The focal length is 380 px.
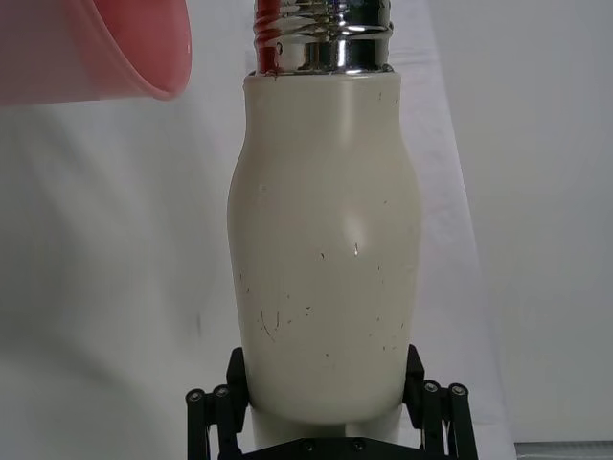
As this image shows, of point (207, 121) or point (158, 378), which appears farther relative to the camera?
point (207, 121)

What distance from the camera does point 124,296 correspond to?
22.2 centimetres

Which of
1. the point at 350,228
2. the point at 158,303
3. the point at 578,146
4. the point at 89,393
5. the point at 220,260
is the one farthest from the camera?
the point at 578,146

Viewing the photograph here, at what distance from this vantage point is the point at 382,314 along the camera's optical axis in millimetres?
127

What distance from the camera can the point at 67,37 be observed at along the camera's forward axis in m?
0.092

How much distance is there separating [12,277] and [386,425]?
0.532ft

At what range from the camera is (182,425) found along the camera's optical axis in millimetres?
271

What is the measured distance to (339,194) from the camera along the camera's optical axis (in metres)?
0.107

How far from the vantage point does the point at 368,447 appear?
0.403ft

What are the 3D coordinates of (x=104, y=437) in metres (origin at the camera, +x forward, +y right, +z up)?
(0.192, -0.105, -0.104)

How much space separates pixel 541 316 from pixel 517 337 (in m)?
0.054

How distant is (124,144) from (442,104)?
1.647 feet

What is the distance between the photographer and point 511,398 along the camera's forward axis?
64.0 centimetres

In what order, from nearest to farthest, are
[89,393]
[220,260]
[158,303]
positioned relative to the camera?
1. [89,393]
2. [158,303]
3. [220,260]

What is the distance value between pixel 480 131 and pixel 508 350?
0.388 metres

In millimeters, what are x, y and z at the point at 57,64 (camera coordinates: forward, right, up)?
(100, -67, 46)

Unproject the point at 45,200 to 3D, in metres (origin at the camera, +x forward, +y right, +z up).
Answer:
(0.172, -0.122, 0.016)

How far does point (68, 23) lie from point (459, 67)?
2.376ft

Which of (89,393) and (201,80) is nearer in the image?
(89,393)

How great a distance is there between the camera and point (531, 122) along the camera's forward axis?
0.658 metres

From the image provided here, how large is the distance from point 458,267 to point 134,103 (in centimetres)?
43.5

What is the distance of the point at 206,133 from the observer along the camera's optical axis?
0.382 meters

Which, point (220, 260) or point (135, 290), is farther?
point (220, 260)
